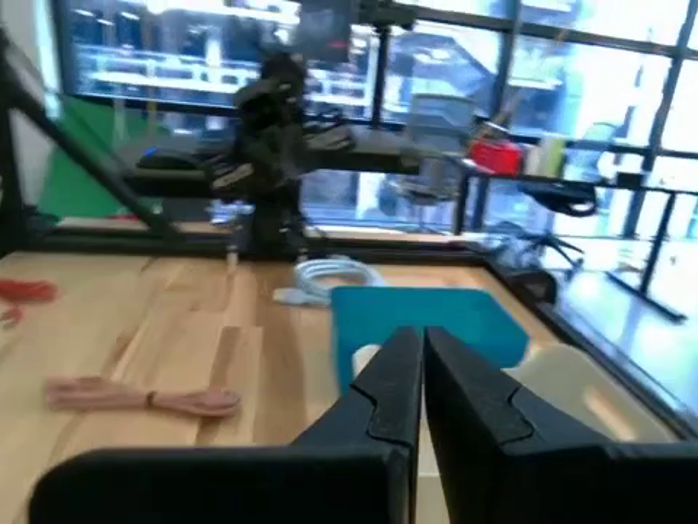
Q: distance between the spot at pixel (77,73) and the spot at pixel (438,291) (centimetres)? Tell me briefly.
They're about 362 cm apart.
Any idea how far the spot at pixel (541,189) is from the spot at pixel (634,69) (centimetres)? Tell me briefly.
approx 159 cm
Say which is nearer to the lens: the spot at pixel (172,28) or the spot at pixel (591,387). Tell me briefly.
Should be the spot at pixel (591,387).
